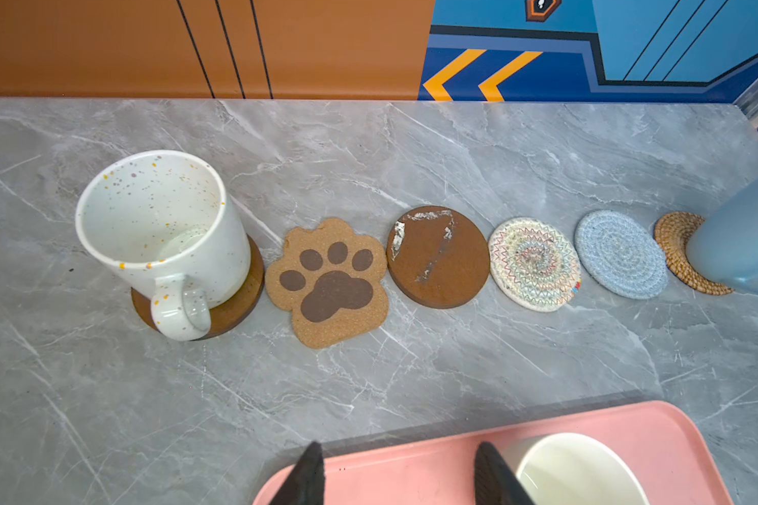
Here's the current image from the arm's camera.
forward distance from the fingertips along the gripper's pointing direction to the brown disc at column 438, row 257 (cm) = 25.6
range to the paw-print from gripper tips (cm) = 25.4
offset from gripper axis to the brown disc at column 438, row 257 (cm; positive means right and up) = [4.2, -6.1]
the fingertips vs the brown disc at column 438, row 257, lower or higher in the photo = lower
